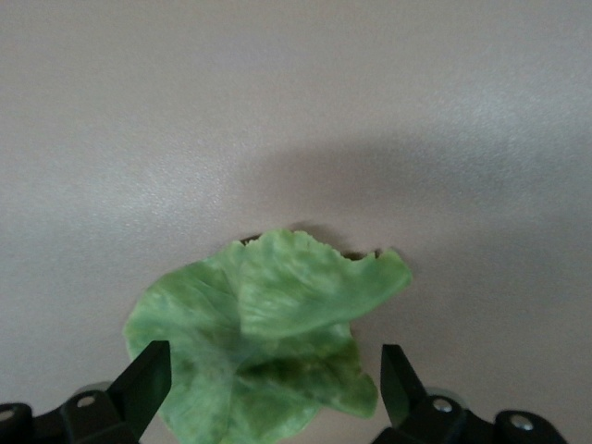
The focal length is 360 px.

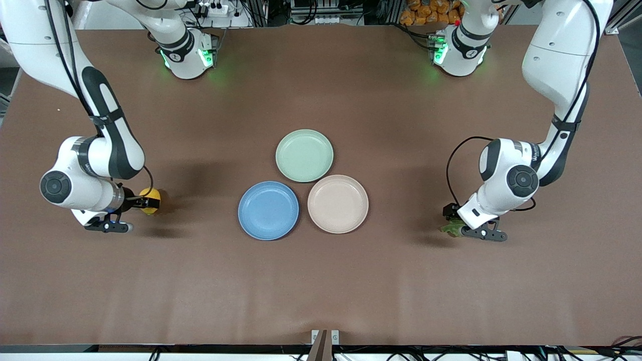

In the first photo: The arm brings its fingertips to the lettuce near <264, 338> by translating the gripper 0.2 inches to the left, 0.7 inches up and 0.5 inches back.
